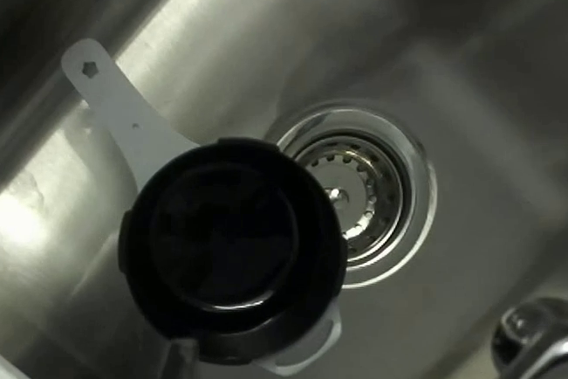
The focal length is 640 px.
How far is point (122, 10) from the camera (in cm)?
35.7
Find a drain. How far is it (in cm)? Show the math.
Position in the image: (351, 147)
Endpoints: (332, 107), (405, 264)
Size in the image = √((405 − 332)² + (264 − 107)²) = 173 px
Physical size ≈ 11.2 cm
Distance from the camera = focal length × physical size ÷ size in the image = 640 × 11.2 ÷ 173 = 41.4 cm
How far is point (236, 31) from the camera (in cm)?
37.8
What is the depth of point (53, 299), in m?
0.391
